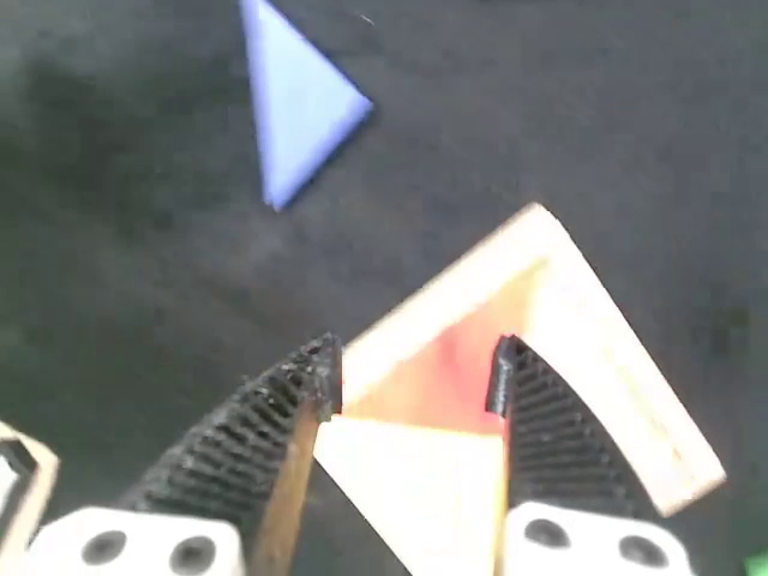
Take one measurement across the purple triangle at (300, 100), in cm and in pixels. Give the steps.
True size ≈ 3.7 cm
Edge pixels: (254, 106), (361, 93)
Apparent size = √((361 − 254)² + (106 − 93)²) = 108 px
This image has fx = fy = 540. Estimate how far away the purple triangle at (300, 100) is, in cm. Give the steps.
Distance from the camera = focal length × true size ÷ apparent size = 540 × 3.7 ÷ 108 = 18.5 cm
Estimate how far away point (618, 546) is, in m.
0.073
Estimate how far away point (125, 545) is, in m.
0.073
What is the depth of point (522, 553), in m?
0.072
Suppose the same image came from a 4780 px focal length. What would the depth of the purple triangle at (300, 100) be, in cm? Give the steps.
Distance from the camera = focal length × true size ÷ apparent size = 4780 × 3.7 ÷ 108 = 163.8 cm
